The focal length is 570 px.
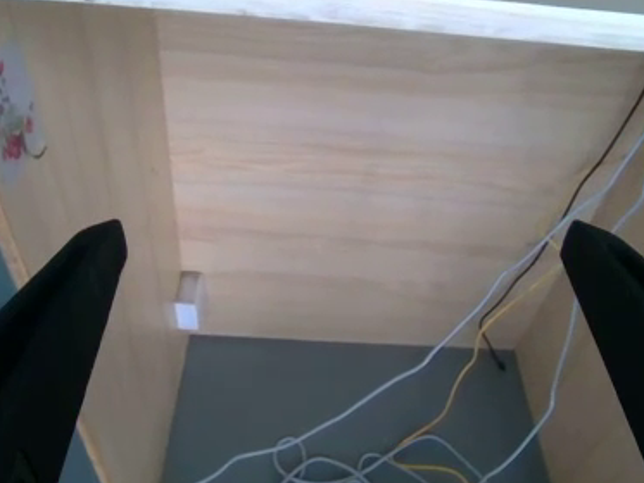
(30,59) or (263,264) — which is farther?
(263,264)

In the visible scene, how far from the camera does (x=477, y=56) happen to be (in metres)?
0.845

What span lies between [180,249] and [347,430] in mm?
497

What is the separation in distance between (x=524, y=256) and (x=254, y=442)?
2.106 ft

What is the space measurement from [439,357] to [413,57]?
708 mm

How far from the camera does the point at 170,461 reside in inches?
43.43

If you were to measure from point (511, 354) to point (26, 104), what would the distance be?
1.176 meters

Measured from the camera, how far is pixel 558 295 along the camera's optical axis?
45.54 inches

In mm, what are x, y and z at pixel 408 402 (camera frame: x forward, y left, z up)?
(1225, -187, -344)

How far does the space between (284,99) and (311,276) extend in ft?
1.302

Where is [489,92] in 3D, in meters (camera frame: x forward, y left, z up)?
(0.883, -0.253, 0.223)

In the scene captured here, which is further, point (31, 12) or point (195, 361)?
point (195, 361)

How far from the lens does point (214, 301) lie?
3.921 feet

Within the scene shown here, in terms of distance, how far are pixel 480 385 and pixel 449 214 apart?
0.437 metres

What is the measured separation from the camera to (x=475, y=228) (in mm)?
1075

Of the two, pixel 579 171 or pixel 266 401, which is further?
pixel 266 401

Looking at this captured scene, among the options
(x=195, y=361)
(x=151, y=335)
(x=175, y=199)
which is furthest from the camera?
(x=195, y=361)

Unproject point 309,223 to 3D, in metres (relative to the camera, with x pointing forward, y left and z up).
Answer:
(1.053, 0.018, 0.031)

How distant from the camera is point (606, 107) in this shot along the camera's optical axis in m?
0.905

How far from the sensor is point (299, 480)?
1.101 meters

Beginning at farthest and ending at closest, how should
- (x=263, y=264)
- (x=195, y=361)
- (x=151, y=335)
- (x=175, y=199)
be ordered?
1. (x=195, y=361)
2. (x=263, y=264)
3. (x=175, y=199)
4. (x=151, y=335)

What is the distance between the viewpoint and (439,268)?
114.5 cm

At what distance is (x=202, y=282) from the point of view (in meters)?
1.140
